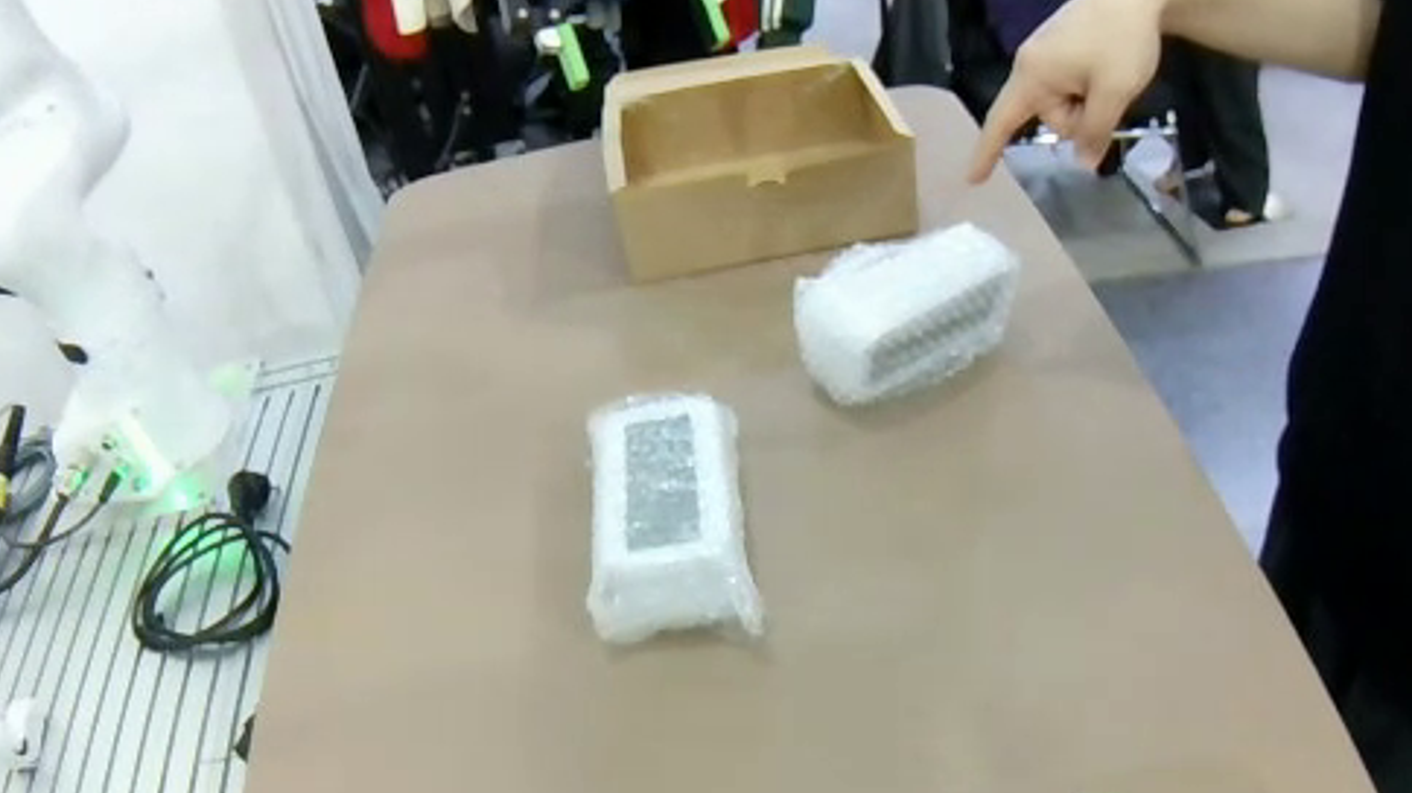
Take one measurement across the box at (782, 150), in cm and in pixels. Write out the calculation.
Real size ≈ 24.0 cm
Edges: (607, 182), (909, 128)
Size in the image = √((909 - 607)² + (182 - 128)²) = 307 px
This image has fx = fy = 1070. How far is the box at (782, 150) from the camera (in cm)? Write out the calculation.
Depth = focal length · real size / size in the image = 1070 · 24.0 / 307 = 83.6 cm
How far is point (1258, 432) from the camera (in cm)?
191.5
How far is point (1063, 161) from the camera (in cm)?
271.5
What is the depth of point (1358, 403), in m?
0.61
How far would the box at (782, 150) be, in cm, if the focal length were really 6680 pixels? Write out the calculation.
Depth = focal length · real size / size in the image = 6680 · 24.0 / 307 = 522.2 cm
